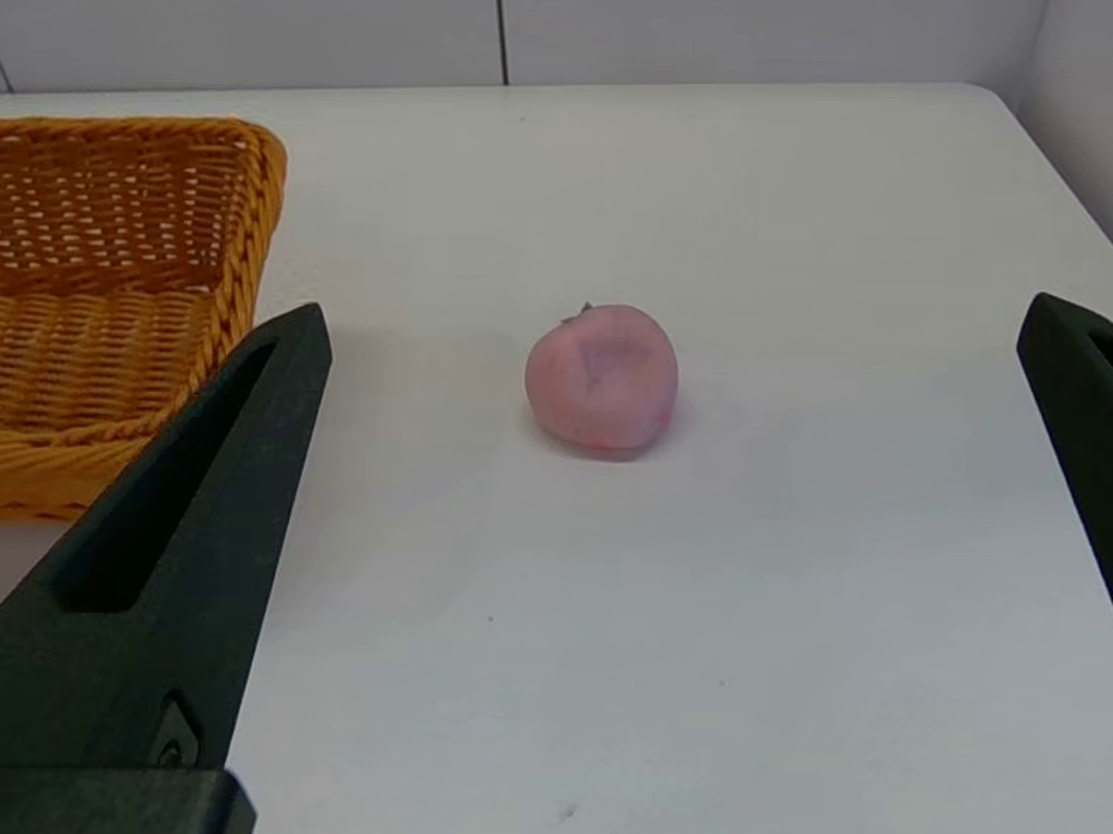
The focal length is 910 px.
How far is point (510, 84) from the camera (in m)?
0.699
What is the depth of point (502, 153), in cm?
60.5
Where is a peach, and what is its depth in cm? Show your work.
Pixel: (603, 376)
Edges: (528, 363), (675, 390)
Span in pixels = √((675 - 528)² + (390 - 363)²) = 149 px
Real span ≈ 6.0 cm
Depth = focal length · real span / span in pixels = 910 · 6.0 / 149 = 36.6 cm
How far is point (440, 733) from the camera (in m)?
0.280
